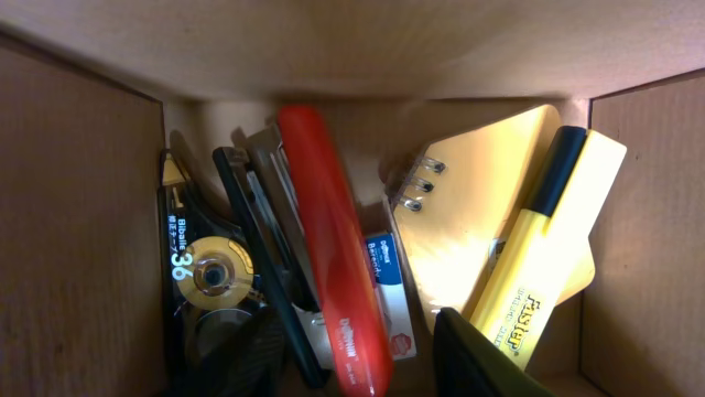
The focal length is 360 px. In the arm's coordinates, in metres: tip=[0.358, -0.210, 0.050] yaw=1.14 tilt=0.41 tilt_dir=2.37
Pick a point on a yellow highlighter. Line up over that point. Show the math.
Yellow highlighter: pixel (559, 213)
Spot straight below the gripper: (344, 298)
Offset right in the image ≈ 0.076 m
Offset up in the image ≈ 0.027 m
Image right, in the arm's axes = (cos(yaw), sin(yaw)) = (cos(1.14), sin(1.14)) = (0.418, 0.909)
Image up, in the arm's axes = (-sin(yaw), cos(yaw)) = (-0.909, 0.418)
Move = offset right × image right + offset up × image up = 0.076 × (0.418, 0.909) + 0.027 × (-0.909, 0.418) = (0.007, 0.080) m
Goal = tip + move = (0.358, -0.210) + (0.007, 0.080) = (0.365, -0.130) m
Length of the move = √(0.007² + 0.080²) = 0.080 m
Lined up already (within 0.02 m)? 0.080 ≥ 0.02, so no
